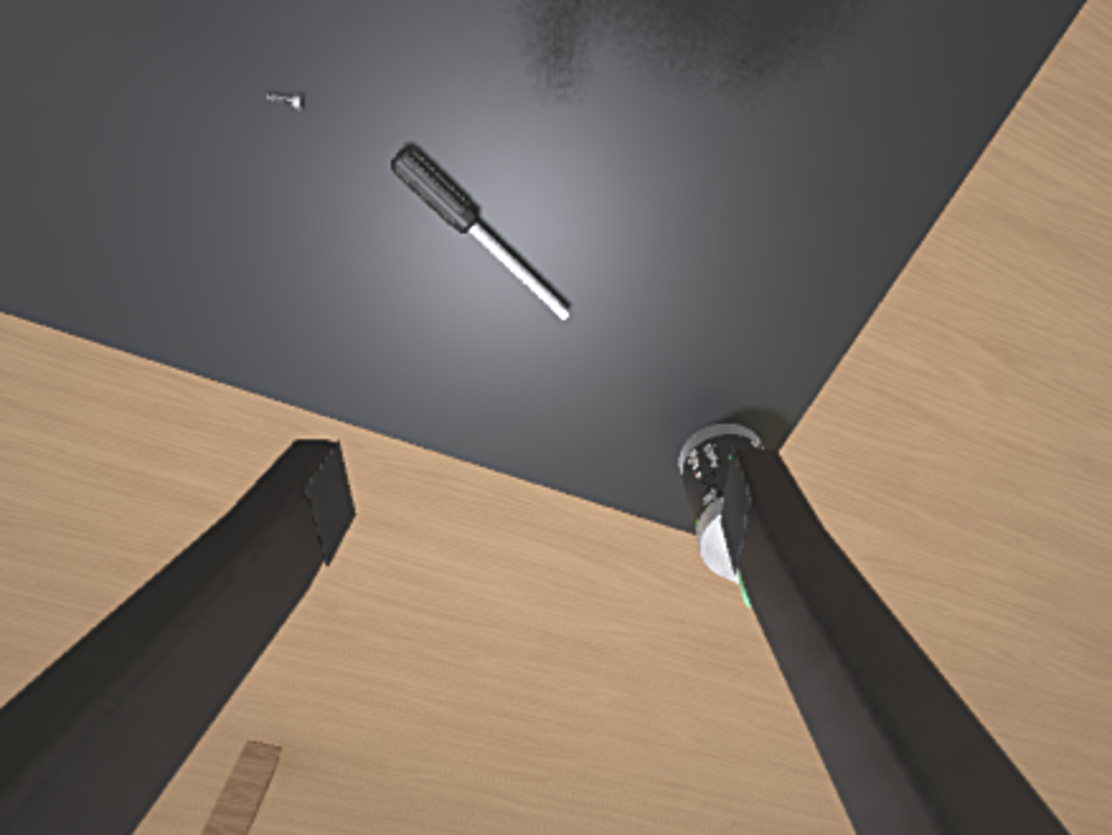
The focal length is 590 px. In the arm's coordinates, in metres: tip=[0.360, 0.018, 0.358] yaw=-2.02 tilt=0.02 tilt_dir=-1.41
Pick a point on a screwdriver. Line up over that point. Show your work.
Screwdriver: at (463, 216)
Spot straight below the gripper: (566, 207)
Error right in the picture ≈ -0.062 m
Error up in the picture ≈ -0.003 m
Picture right, in the arm's axes = (cos(yaw), sin(yaw)) = (cos(-2.02), sin(-2.02)) = (-0.434, -0.901)
Picture up, in the arm's axes = (-sin(yaw), cos(yaw)) = (0.901, -0.434)
Move = error right × picture right + error up × picture up = -0.062 × (-0.434, -0.901) + (-0.003) × (0.901, -0.434) = (0.024, 0.057) m
New position = tip + move = (0.360, 0.018) + (0.024, 0.057) = (0.384, 0.075) m
Length of the move = √(0.024² + 0.057²) = 0.062 m
Lined up already (within 0.02 m)? 0.062 ≥ 0.02, so no
